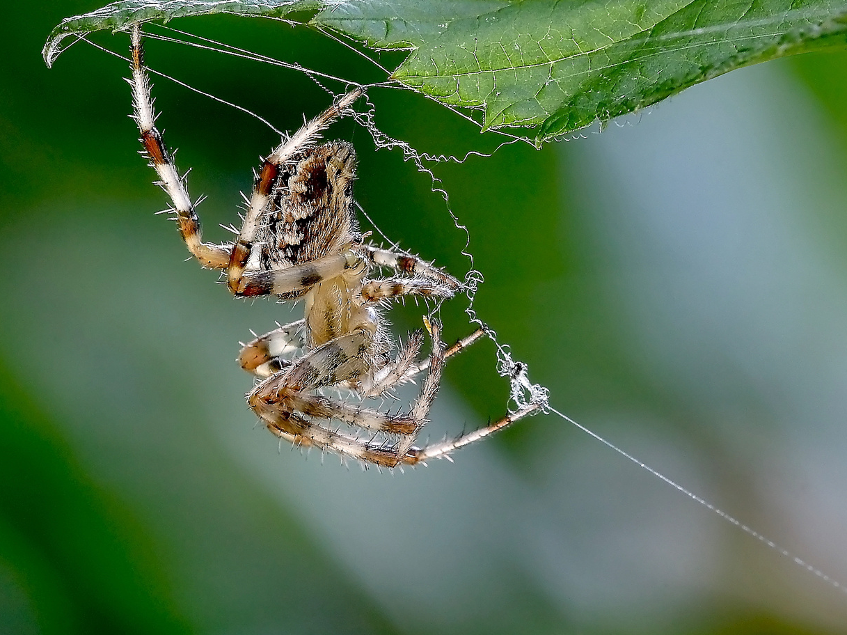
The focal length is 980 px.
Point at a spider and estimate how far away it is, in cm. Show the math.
Position in the image: (330, 294)
Edge pixels: (138, 26), (419, 461)
Span in pixels = sqrt((419 - 138)^2 + (461 - 26)^2) = 518 px
True span ≈ 2.7 cm
Depth = focal length * true span / span in pixels = 980 * 2.7 / 518 = 5.1 cm
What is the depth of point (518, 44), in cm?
3.1
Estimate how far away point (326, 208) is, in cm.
4.7
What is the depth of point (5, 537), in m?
0.073
